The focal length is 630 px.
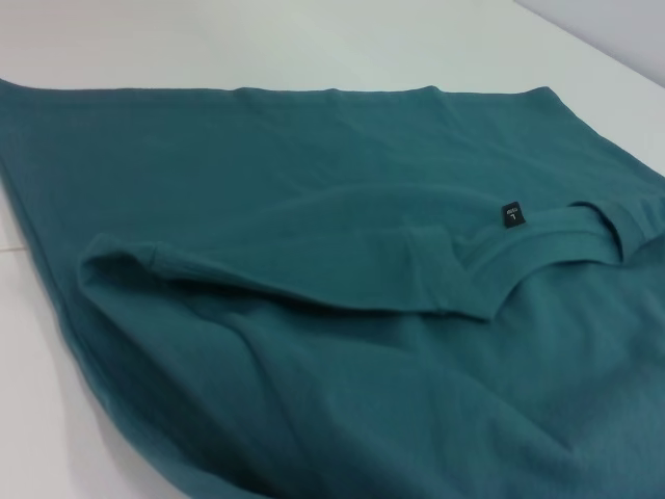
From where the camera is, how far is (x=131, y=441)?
227 mm

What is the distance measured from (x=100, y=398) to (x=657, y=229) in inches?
15.38

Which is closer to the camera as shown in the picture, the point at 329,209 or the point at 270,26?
the point at 329,209

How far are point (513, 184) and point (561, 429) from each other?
230 mm

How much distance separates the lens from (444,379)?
0.930 ft

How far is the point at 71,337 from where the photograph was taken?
254mm

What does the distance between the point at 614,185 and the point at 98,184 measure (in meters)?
0.390

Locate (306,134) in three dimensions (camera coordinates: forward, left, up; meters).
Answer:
(0.451, 0.014, 0.085)

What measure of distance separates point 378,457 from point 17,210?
21.0cm

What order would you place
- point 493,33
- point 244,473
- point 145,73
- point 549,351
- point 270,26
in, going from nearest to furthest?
point 244,473, point 549,351, point 145,73, point 270,26, point 493,33

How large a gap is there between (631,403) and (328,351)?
151 millimetres

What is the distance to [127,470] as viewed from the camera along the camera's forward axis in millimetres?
219

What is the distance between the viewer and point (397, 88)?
1.892 ft

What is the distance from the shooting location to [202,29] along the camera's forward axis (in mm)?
574

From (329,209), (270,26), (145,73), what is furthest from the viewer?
(270,26)

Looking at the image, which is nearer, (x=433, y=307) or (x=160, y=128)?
(x=433, y=307)

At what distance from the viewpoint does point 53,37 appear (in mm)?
481

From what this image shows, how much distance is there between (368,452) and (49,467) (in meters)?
0.109

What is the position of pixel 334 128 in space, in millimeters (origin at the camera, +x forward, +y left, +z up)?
(470, -6, 93)

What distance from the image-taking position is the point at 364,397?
0.260m

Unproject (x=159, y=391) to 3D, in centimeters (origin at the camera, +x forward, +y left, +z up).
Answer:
(23.9, 6.2, -5.2)

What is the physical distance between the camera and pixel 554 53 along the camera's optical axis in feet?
2.675

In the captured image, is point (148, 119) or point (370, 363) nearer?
point (370, 363)
